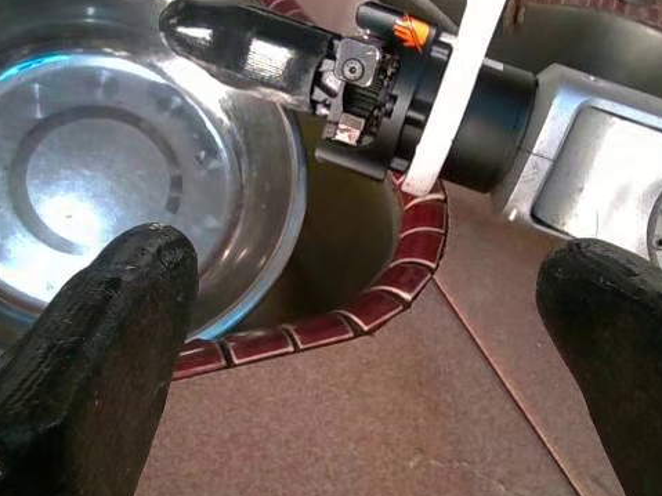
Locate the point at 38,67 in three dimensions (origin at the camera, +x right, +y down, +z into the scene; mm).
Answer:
(-113, -70, 209)

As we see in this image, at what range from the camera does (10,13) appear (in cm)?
19.6

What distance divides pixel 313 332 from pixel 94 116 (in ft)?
0.426

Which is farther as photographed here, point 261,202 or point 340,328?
point 261,202

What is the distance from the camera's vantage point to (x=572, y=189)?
7.19 inches

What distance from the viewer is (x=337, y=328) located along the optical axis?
0.565ft

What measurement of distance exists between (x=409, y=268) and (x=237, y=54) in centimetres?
9.4

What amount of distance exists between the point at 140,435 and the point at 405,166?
135 mm

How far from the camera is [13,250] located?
0.672 ft

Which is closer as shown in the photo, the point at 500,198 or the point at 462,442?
the point at 462,442

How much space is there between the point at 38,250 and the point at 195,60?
3.71 inches

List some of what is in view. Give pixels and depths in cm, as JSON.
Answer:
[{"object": "bowl", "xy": [64, 181], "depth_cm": 21.6}]

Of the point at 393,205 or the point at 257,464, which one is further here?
the point at 393,205

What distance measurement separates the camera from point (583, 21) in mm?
583

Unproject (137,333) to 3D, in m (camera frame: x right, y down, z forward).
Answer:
(-0.026, 0.011, 0.075)

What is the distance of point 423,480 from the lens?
146 mm

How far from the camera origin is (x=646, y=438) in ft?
0.243

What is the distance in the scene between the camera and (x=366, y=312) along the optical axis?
0.591ft
